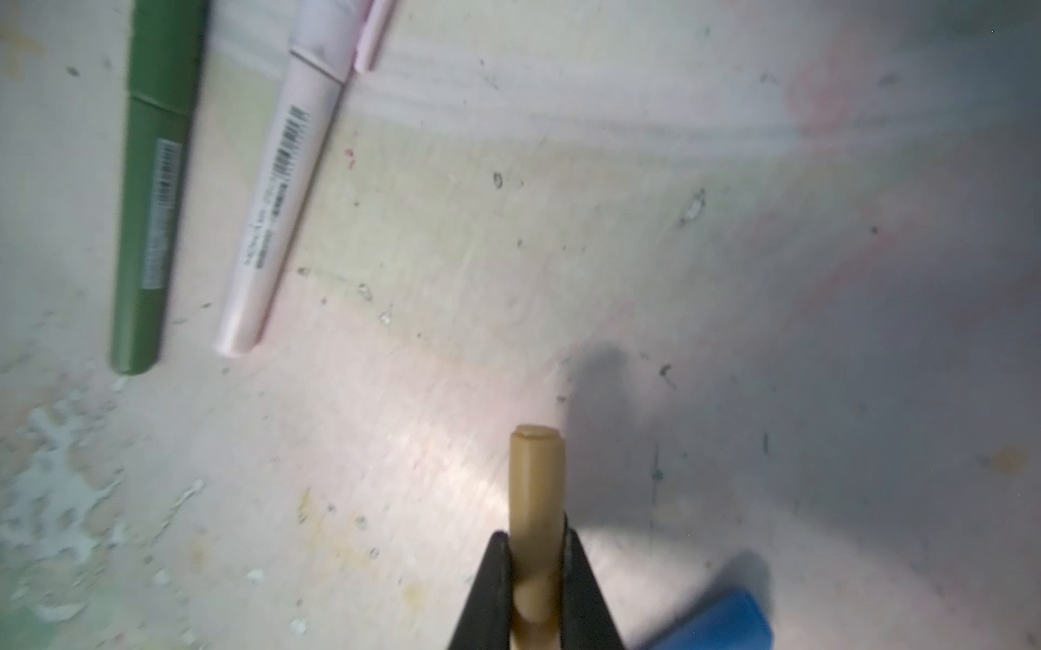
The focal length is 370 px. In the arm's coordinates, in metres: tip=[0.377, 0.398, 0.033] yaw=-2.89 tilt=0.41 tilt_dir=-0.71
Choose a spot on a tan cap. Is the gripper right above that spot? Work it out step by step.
Tan cap: at (535, 478)
Going straight down, the gripper lands at: (525, 549)
Error right in the image ≈ 0.006 m
Error up in the image ≈ 0.026 m
Image right, in the arm's axes = (cos(yaw), sin(yaw)) = (cos(-2.89), sin(-2.89)) = (-0.969, -0.249)
Image up, in the arm's axes = (-sin(yaw), cos(yaw)) = (0.249, -0.969)
Move = error right · image right + error up · image up = 0.006 · (-0.969, -0.249) + 0.026 · (0.249, -0.969) = (0.001, -0.027) m
New position = tip + move = (0.377, 0.398) + (0.001, -0.027) = (0.378, 0.371) m
Distance to move = √(0.001² + (-0.027)²) = 0.027 m
Lined up (within 0.02 m)? 0.027 ≥ 0.02, so no
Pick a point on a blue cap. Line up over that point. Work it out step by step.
Blue cap: at (716, 624)
Going straight down, the gripper lands at: (525, 549)
Error right in the image ≈ 0.047 m
Error up in the image ≈ -0.016 m
Image right, in the arm's axes = (cos(yaw), sin(yaw)) = (cos(-2.89), sin(-2.89)) = (-0.969, -0.249)
Image up, in the arm's axes = (-sin(yaw), cos(yaw)) = (0.249, -0.969)
Move = error right · image right + error up · image up = 0.047 · (-0.969, -0.249) + (-0.016) · (0.249, -0.969) = (-0.050, 0.004) m
New position = tip + move = (0.377, 0.398) + (-0.050, 0.004) = (0.327, 0.402) m
Distance to move = √((-0.050)² + 0.004²) = 0.050 m
Already lined up (within 0.02 m)? 0.050 ≥ 0.02, so no
